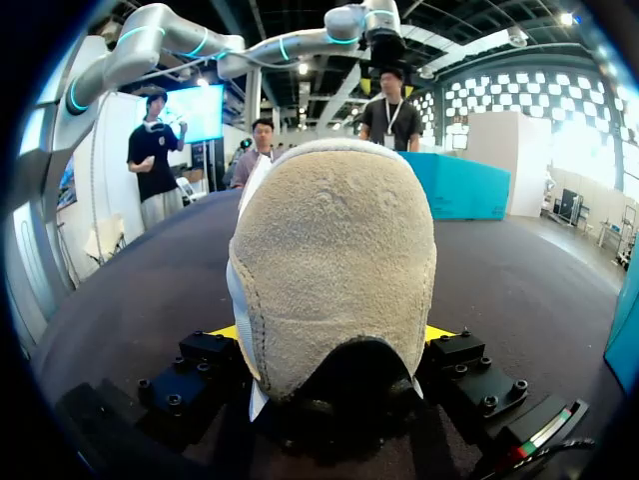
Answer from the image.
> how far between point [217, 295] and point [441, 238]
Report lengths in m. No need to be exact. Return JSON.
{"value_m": 0.33}
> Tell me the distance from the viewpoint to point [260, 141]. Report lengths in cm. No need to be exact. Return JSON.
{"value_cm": 157}
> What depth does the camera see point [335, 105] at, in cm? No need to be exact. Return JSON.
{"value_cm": 538}
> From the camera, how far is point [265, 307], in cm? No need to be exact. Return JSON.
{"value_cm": 5}
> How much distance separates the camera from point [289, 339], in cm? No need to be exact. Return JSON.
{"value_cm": 5}
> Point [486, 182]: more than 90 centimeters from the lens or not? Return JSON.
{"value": false}
